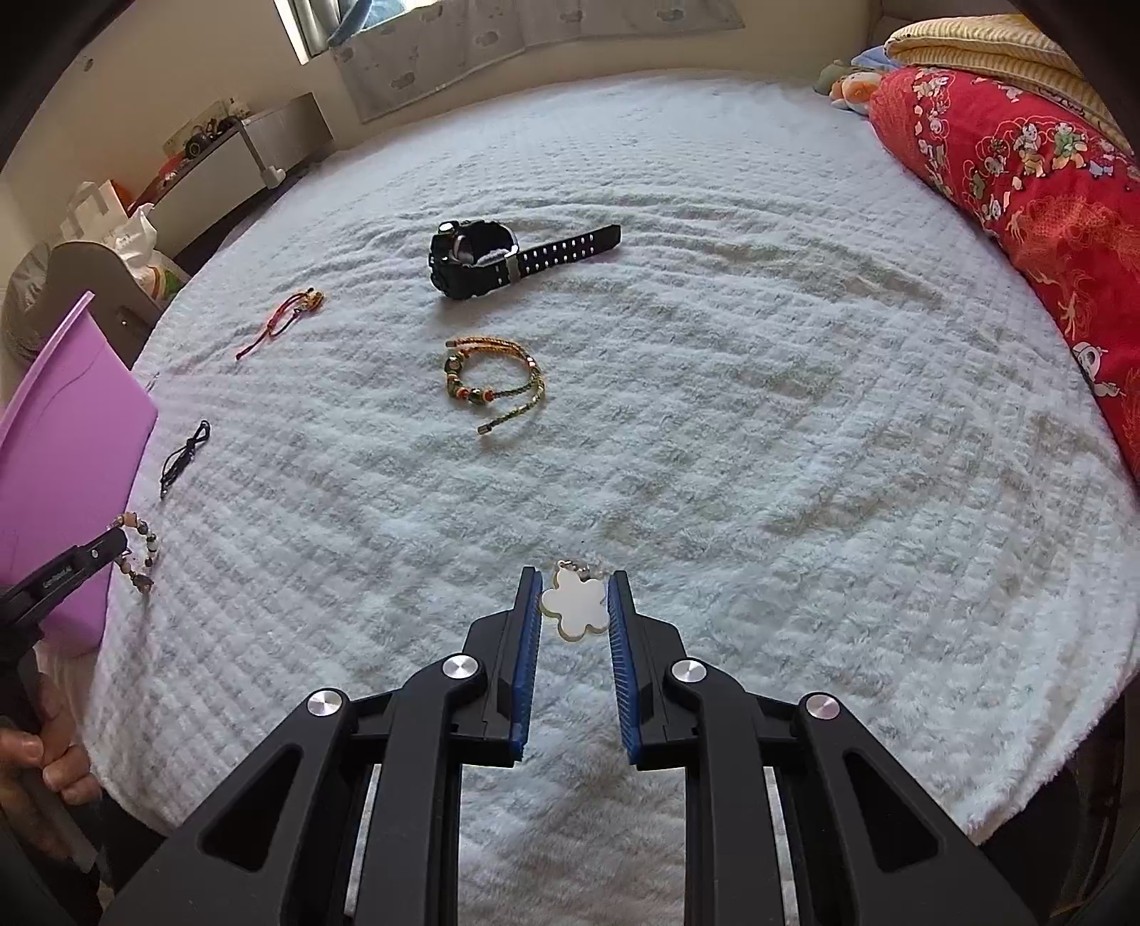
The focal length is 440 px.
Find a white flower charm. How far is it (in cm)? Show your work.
Position in the image: (576, 602)
Edge pixels: (560, 635), (593, 578)
Size in the image = √((593 - 560)² + (635 - 578)²) = 66 px
True size ≈ 1.9 cm
Distance from the camera = focal length × true size / size in the image = 440 × 1.9 / 66 = 12.7 cm
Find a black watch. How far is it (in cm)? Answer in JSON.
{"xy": [484, 268], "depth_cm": 25.9}
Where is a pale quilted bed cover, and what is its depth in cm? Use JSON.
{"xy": [837, 445], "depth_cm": 17.4}
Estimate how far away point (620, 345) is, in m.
0.228
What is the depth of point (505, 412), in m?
0.217
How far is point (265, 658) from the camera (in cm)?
16.9
